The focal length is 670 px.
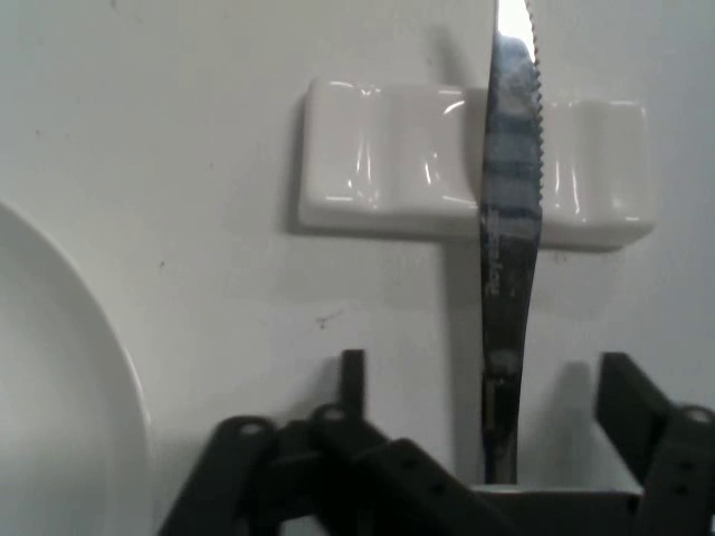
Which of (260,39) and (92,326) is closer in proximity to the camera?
(92,326)

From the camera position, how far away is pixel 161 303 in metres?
0.190

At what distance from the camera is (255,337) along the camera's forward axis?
19.1 centimetres

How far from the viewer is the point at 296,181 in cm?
19.8

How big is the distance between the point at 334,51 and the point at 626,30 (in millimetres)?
90

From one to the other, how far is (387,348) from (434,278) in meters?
0.025

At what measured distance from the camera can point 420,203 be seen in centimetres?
18.5

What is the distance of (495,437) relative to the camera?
0.601 ft

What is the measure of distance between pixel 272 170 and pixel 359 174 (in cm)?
2.9

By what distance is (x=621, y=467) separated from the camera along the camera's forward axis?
193mm

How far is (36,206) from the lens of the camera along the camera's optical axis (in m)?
0.191

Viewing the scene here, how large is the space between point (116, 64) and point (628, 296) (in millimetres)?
164

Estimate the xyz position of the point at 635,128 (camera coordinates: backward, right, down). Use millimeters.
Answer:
(-195, 79, -40)

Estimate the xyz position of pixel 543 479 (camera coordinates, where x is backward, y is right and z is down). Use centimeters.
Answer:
(-19.2, 5.2, 6.0)

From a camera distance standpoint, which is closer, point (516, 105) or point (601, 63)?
point (516, 105)

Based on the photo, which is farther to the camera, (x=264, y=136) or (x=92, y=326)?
(x=264, y=136)

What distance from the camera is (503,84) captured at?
18.3cm

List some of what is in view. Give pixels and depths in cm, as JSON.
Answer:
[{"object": "knife", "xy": [509, 246], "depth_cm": 18.2}]
